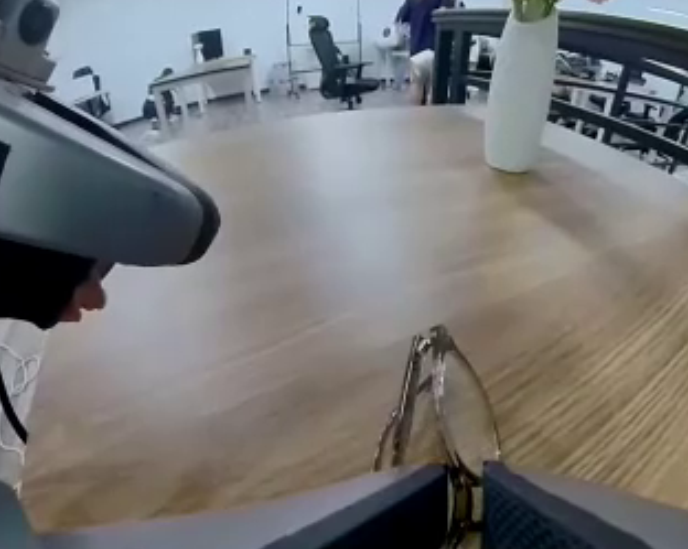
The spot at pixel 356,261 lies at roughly 9.8in from the camera.
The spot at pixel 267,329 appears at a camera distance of 8.0in.
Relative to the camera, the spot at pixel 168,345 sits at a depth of 8.2in.
